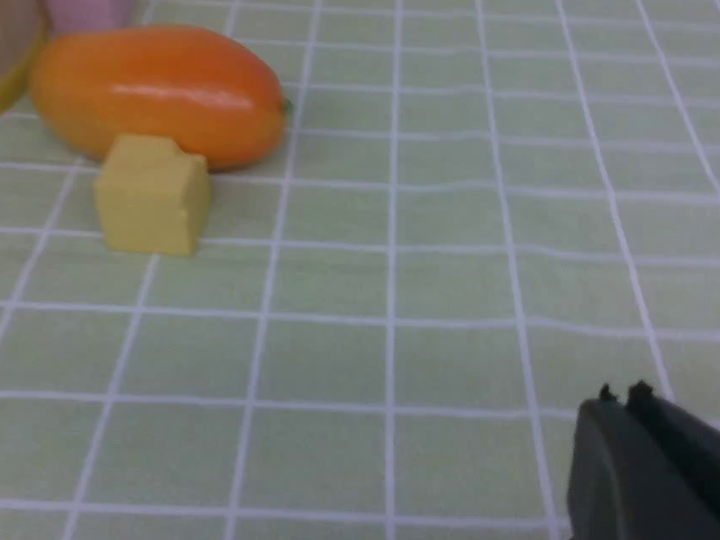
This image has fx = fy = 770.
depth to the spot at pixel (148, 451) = 10.0 in
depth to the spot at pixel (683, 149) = 14.7 in
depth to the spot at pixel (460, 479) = 9.8 in
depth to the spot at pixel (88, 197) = 13.4 in
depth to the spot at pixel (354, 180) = 13.9 in
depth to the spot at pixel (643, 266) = 12.6 in
